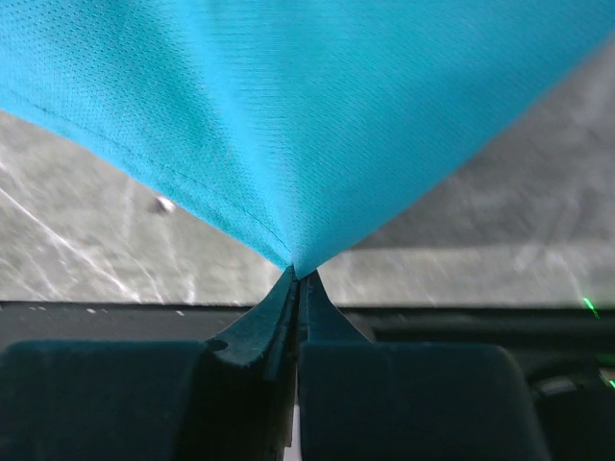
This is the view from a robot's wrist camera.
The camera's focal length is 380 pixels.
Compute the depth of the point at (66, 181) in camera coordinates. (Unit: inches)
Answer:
That's 6.7 inches.
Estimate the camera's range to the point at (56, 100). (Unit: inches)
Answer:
Roughly 5.1 inches.
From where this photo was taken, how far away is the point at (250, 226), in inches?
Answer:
Estimated at 5.8 inches.
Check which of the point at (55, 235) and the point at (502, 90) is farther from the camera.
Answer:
The farther one is the point at (55, 235).
